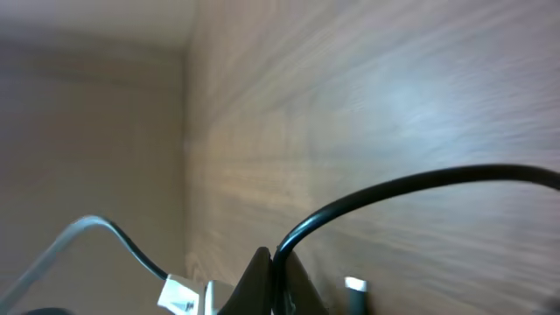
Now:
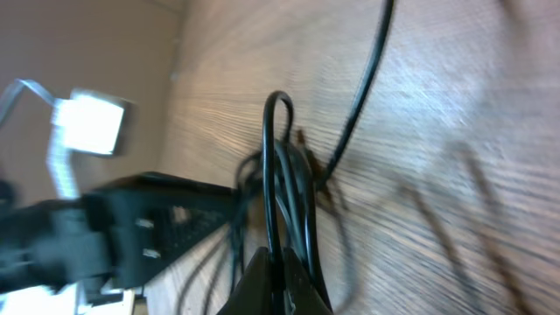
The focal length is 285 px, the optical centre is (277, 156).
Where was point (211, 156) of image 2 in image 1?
[235, 210]
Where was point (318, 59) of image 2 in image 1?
[301, 125]
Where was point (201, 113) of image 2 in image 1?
[218, 174]
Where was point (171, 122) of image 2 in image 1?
[191, 186]
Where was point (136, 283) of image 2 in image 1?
out of view
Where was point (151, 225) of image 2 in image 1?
moved
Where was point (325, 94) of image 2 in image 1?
[312, 150]
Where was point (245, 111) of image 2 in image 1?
[256, 169]
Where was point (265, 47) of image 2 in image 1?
[260, 118]
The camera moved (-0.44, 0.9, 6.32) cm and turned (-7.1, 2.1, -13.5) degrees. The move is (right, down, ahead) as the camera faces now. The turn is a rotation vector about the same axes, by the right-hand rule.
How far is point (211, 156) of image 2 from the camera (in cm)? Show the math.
Same point in image 1: (235, 210)
Lens distortion: small
Without the rotation = (235, 210) rotated by (7.1, -2.1, 13.5) degrees = (218, 162)
Disparity in x = 218 - 211 = 7 px, too small to triangulate
Estimated depth ≈ 33.9 cm
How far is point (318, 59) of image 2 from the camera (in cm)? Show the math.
Same point in image 1: (301, 125)
Lens distortion: small
Without the rotation = (301, 125) rotated by (7.1, -2.1, 13.5) degrees = (302, 94)
Disparity in y = 94 - 59 = 35 px
Pixels from centre = 94 - 156 = -62 px
Depth = (focal length · move down - pixels from centre · move ahead) / disparity = (285 · 0.9 - (-62) · 6.32) / 35 = (256.5 - (-391.84)) / 35 = 648.34 / 35 = 18.5 cm
